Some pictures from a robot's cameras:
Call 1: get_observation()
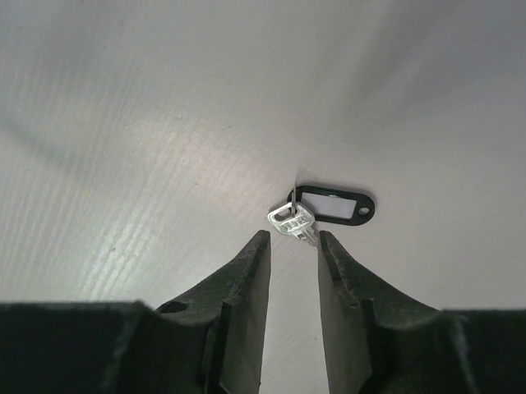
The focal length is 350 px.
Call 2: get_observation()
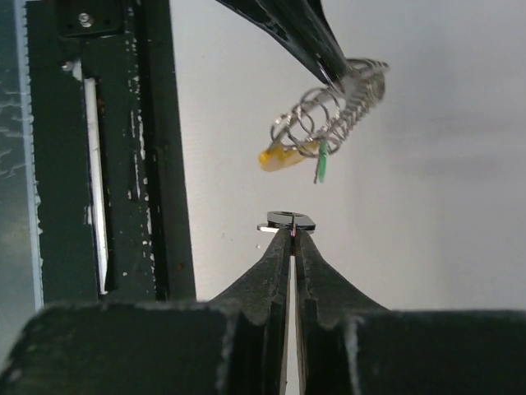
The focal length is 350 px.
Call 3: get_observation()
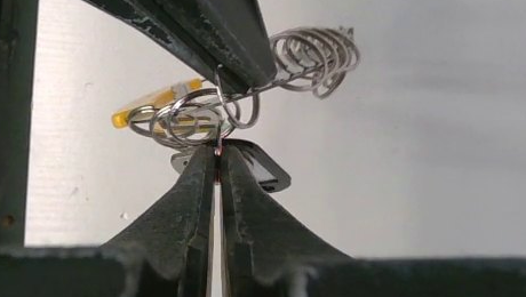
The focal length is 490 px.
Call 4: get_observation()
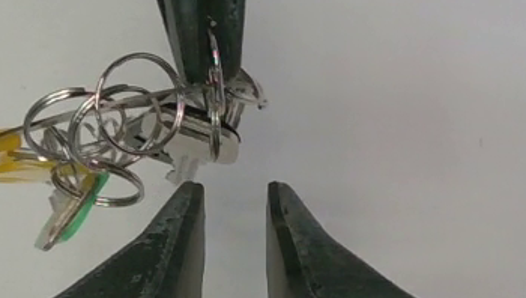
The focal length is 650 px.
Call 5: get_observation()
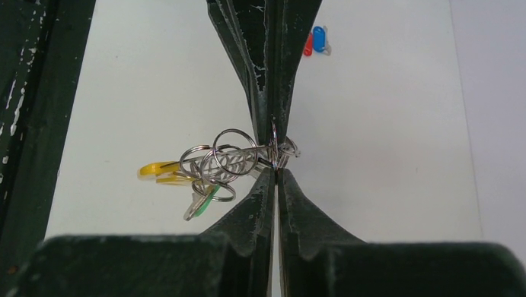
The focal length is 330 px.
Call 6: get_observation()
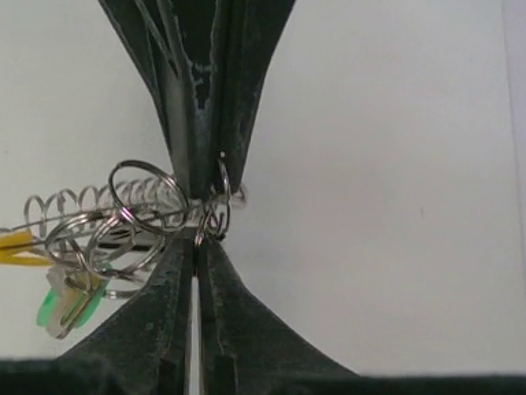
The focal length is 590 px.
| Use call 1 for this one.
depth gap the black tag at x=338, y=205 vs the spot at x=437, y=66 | 44 mm |
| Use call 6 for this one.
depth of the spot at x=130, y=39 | 150 mm |
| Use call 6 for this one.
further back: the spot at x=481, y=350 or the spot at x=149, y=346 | the spot at x=481, y=350 |
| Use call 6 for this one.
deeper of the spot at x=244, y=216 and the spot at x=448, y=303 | the spot at x=448, y=303 |
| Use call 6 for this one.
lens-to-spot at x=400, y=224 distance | 571 mm |
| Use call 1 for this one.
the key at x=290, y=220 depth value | 203 mm |
